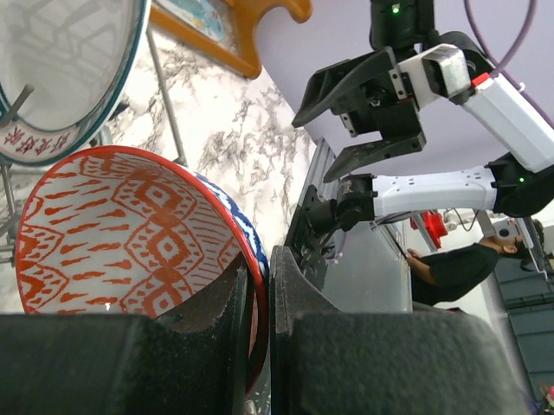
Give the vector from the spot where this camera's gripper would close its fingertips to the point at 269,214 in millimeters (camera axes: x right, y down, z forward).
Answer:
(-11, -14, 445)

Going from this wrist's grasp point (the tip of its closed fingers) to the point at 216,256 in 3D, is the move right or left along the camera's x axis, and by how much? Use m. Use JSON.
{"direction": "left", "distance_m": 0.023}

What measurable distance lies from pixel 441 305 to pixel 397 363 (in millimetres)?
2332

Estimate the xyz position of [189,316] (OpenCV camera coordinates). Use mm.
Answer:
(-20, 23, 75)

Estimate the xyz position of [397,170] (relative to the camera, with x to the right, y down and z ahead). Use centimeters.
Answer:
(31.4, -11.1, 90.5)

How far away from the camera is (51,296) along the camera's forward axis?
15.6 centimetres

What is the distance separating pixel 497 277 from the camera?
250.1 cm

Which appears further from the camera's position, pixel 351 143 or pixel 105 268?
pixel 351 143

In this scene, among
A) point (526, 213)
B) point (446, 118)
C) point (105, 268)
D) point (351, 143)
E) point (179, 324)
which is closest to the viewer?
point (179, 324)

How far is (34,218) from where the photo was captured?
0.143 m

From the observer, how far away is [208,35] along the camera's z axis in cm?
60.6

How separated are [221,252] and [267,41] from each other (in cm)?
74.2

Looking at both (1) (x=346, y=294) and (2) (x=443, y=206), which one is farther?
(1) (x=346, y=294)

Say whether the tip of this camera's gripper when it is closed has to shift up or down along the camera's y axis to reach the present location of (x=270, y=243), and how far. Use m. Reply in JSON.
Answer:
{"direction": "down", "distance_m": 0.034}

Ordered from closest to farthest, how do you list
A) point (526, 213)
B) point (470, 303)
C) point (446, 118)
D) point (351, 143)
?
point (526, 213) < point (446, 118) < point (351, 143) < point (470, 303)

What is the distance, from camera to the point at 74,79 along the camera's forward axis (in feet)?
0.715

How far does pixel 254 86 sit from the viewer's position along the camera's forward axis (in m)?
0.707

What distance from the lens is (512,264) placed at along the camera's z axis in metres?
2.476

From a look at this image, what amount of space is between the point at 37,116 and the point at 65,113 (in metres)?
0.031

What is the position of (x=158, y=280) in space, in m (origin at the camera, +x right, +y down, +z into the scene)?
(-0.064, 0.036, 0.177)

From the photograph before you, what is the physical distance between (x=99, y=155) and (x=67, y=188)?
0.096ft

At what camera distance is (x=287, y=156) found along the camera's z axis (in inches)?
28.52

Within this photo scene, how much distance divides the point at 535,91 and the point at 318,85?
578 mm

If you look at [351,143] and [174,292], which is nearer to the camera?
[174,292]

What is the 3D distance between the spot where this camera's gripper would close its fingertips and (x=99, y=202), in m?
0.079

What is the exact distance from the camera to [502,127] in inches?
18.13

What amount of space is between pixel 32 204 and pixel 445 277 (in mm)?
1993
